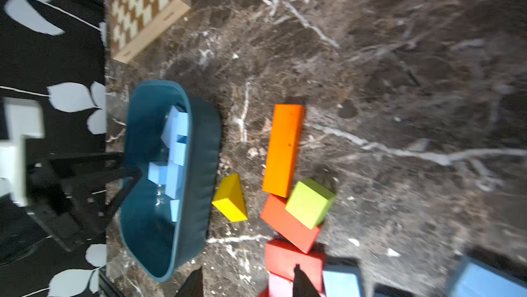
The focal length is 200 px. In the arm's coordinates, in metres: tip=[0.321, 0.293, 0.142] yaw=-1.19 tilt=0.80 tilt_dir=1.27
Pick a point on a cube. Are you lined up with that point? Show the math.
Cube: pixel (311, 199)
Spot straight below the gripper: (325, 223)
Error right in the picture ~ -0.005 m
Error up in the picture ~ 0.023 m
Picture right, in the arm's axes = (cos(yaw), sin(yaw)) = (cos(-1.19), sin(-1.19)) = (0.372, -0.928)
Picture up, in the arm's axes = (-sin(yaw), cos(yaw)) = (0.928, 0.372)
Move = error right * picture right + error up * picture up = -0.005 * (0.372, -0.928) + 0.023 * (0.928, 0.372) = (0.019, 0.013) m
Goal = tip + move = (0.321, 0.293) + (0.019, 0.013) = (0.340, 0.306) m
Length of the move = sqrt(0.019**2 + 0.013**2) = 0.023 m
Lined up (within 0.02 m)? 0.023 >= 0.02, so no
